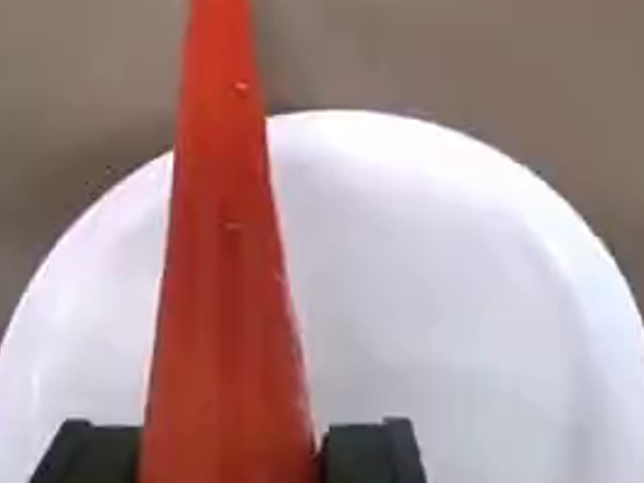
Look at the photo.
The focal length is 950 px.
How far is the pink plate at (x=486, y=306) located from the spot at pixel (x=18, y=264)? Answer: 131 mm.
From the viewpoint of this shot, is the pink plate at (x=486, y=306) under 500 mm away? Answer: Yes.
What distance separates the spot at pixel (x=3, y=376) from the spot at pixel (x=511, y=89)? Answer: 158 mm.
